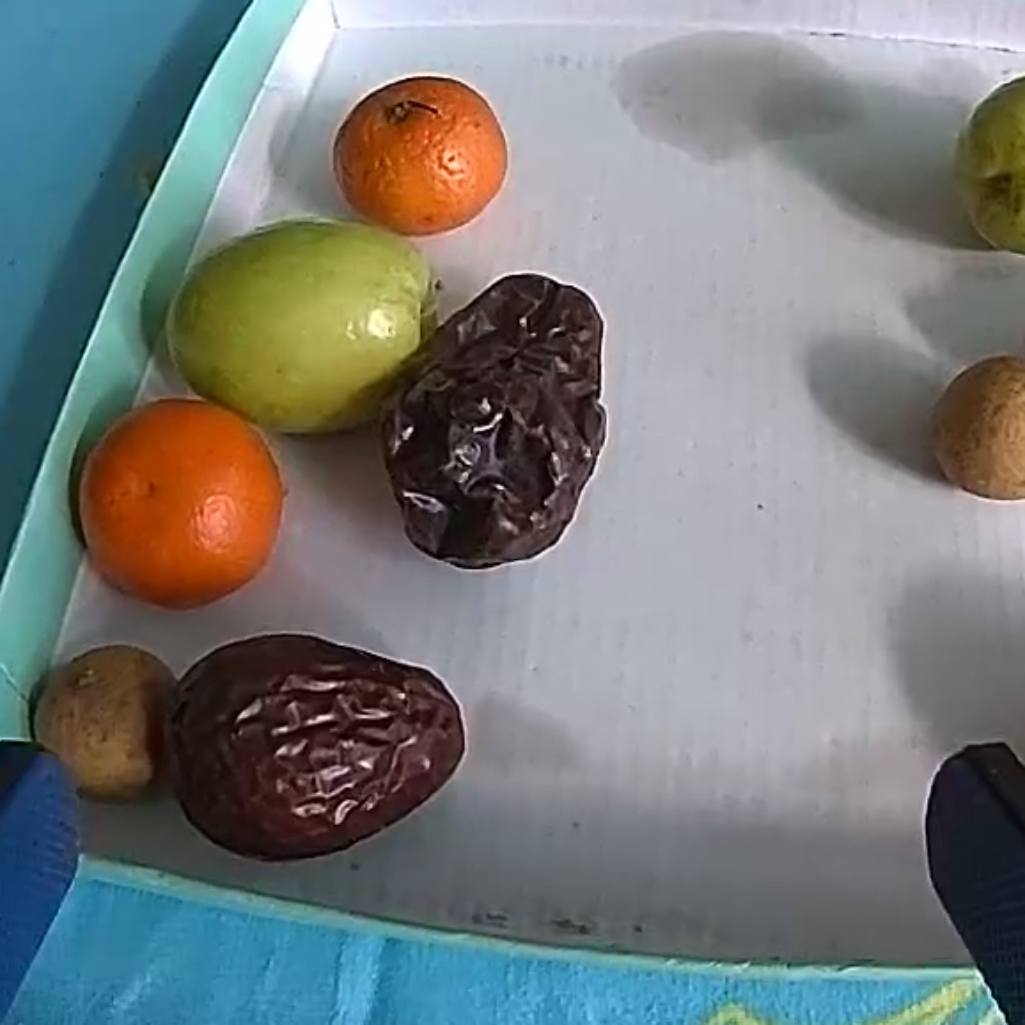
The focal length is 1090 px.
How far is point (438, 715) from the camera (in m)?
0.16
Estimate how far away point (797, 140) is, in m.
0.24
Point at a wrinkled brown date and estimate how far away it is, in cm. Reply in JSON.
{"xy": [298, 740], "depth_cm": 15.0}
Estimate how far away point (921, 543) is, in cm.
18.5
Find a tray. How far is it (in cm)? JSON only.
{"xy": [712, 701], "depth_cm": 17.5}
